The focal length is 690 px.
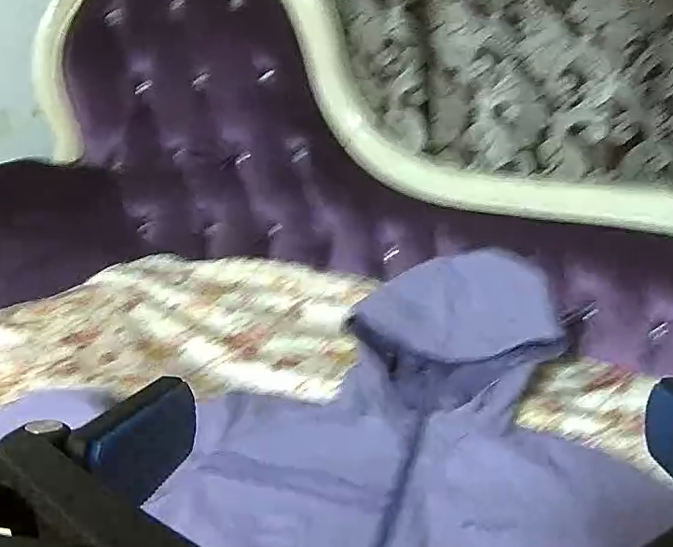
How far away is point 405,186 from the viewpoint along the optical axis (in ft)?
2.815

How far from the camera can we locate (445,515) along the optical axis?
0.529 m

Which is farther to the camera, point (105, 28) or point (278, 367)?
point (105, 28)

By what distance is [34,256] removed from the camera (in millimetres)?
899

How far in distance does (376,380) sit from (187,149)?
48.5 centimetres

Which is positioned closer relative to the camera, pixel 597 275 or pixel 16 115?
pixel 597 275

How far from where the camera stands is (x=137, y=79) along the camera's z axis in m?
0.936

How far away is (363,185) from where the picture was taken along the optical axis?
0.888 m

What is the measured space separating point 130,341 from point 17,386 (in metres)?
0.143

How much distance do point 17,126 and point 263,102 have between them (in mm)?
448

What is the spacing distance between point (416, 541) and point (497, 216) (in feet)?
1.334

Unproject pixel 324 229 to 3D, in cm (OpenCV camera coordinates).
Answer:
(-1.6, -5.8, 92.5)

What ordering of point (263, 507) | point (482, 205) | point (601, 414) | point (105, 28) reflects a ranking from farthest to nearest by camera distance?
point (105, 28) → point (482, 205) → point (601, 414) → point (263, 507)

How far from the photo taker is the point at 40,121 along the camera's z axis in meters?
1.057

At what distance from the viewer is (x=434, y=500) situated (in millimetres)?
542

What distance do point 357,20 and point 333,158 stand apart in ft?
0.608

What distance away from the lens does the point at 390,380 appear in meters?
0.663

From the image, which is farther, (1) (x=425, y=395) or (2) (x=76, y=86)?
(2) (x=76, y=86)

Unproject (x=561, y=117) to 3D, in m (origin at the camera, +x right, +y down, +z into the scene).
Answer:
(0.236, -0.164, 0.691)

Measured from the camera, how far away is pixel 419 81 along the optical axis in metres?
0.804

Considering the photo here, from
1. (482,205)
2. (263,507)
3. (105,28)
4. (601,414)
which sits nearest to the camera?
(263,507)

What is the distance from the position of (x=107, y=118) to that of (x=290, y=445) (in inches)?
23.56

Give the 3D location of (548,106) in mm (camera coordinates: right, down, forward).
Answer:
(224, -177, 696)
